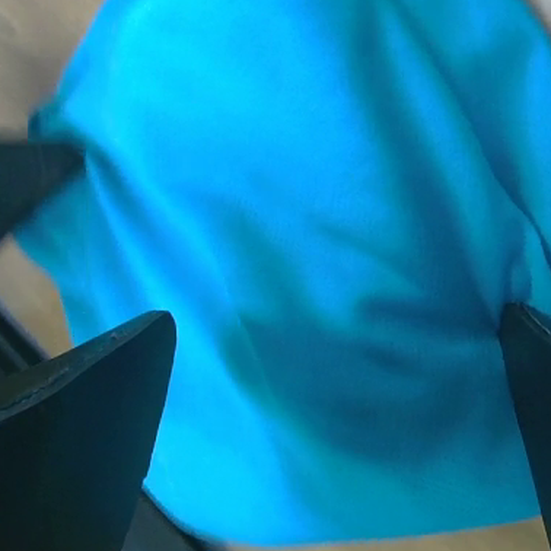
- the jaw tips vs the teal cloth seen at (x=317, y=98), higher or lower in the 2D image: Lower.
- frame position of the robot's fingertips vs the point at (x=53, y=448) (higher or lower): Higher.
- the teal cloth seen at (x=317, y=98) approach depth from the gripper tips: 4.1cm.
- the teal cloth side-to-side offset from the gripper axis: Left 0.5cm.
